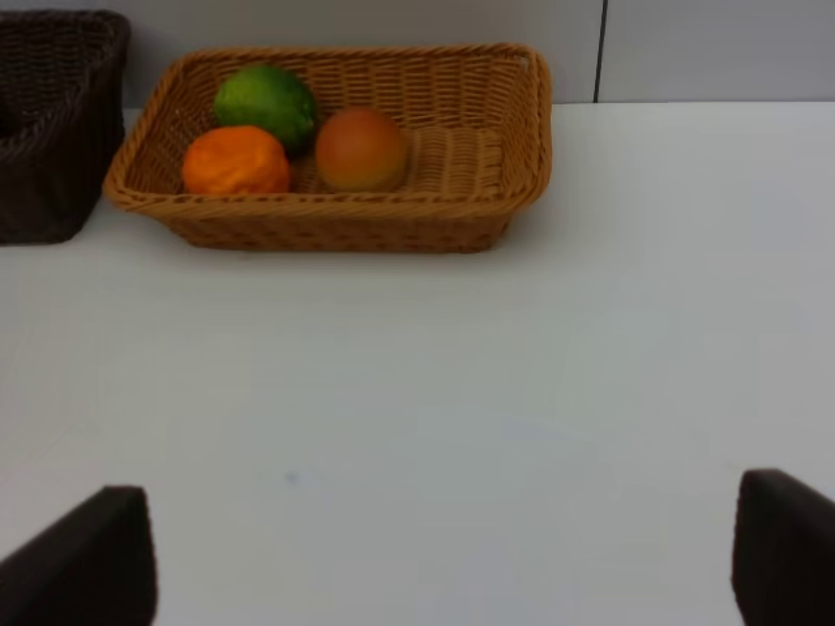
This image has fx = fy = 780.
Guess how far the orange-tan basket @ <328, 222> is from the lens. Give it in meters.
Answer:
It's 0.518 m away.
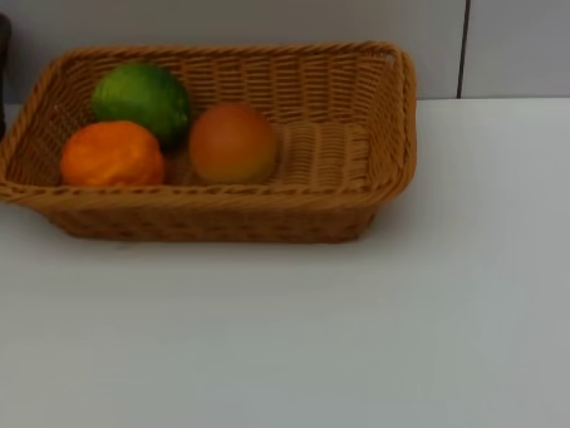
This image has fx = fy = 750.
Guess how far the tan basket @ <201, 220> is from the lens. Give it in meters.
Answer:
It's 0.530 m away.
